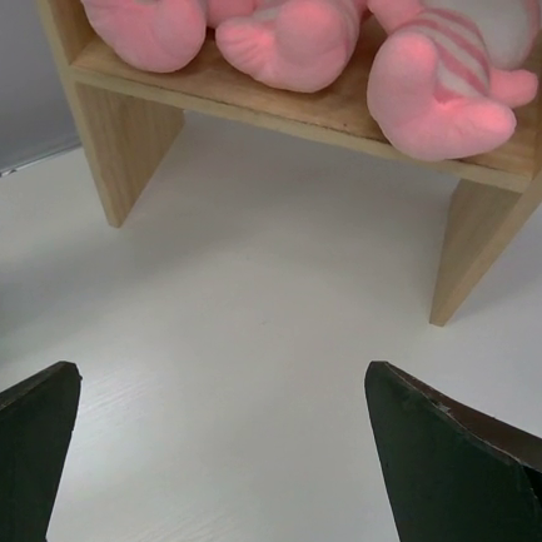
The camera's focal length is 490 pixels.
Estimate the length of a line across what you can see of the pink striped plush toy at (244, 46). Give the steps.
Real size ≈ 18.4 cm
Opposite edges: (110, 46), (354, 46)
Apparent size = 354 - 110 = 244 px
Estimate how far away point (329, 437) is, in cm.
46.4
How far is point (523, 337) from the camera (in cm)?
51.7
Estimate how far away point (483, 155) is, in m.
0.351
